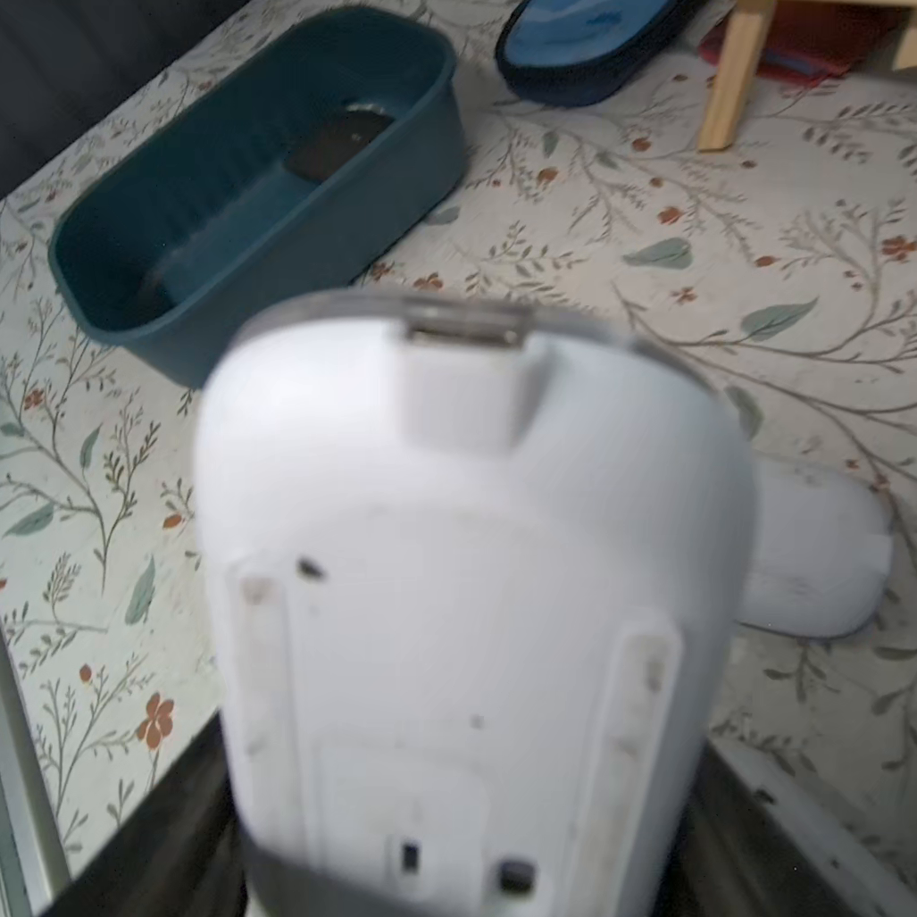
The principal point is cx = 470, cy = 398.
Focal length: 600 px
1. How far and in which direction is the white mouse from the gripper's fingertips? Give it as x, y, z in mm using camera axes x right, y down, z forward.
(113, -11, 90)
